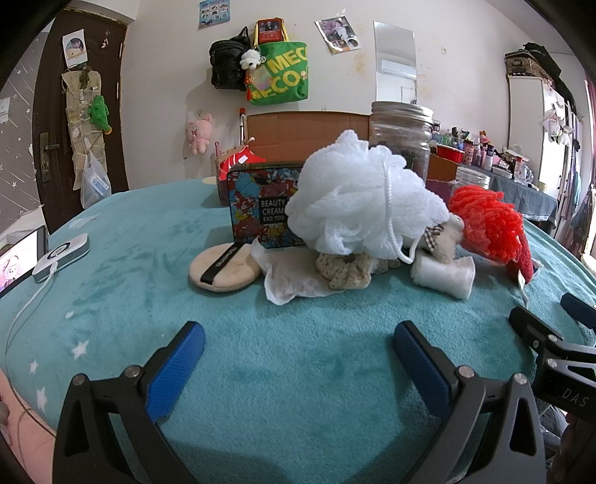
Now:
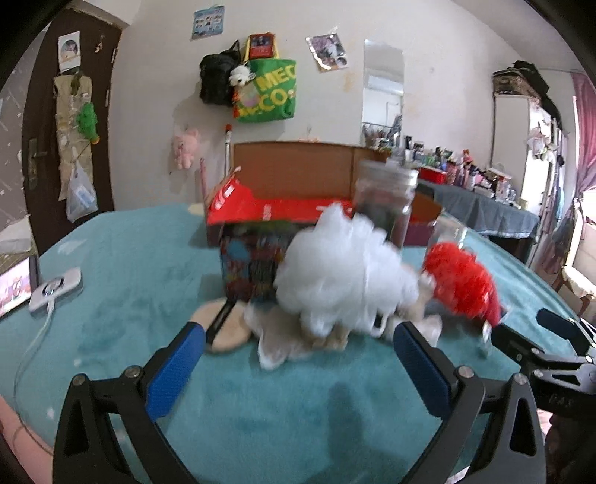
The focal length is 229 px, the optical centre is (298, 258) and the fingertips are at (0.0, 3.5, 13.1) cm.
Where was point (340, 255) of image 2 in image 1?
[356, 165]
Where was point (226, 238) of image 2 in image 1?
[234, 174]
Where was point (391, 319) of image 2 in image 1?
[420, 253]
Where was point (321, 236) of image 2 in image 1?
[334, 151]
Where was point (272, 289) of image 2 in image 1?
[284, 227]
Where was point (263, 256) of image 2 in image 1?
[274, 191]
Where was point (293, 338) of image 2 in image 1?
[307, 275]
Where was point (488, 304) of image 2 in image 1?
[521, 248]
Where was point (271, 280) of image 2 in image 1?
[283, 217]
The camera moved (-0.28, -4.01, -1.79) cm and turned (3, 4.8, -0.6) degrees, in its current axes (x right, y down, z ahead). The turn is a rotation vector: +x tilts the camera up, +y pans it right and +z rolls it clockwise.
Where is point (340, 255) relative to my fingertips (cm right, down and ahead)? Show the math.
Match in image 1: (356, 165)
Lens distortion: too large to triangulate
Depth ~ 12.8 cm
Right of the camera = (x - centre x) * depth / focal length = (340 - 298) * 12.8 / 229 = 2.3 cm
Down from the camera = (y - centre y) * depth / focal length = (255 - 258) * 12.8 / 229 = -0.2 cm
Offset = (right, down, depth) - fingertips = (2.3, -0.2, 12.8) - (0.0, 3.5, 13.1) = (2.3, -3.7, -0.3) cm
Between the fingers? no
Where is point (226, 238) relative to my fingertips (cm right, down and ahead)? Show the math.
Match in image 1: (234, 174)
Lens distortion: too large to triangulate
Depth ~ 17.2 cm
Right of the camera ~ -5.6 cm
Down from the camera ~ -1.6 cm
Offset = (right, down, depth) - fingertips = (-5.6, -1.6, 17.2) - (0.0, 3.5, 13.1) = (-5.6, -5.1, 4.1) cm
Between the fingers? no
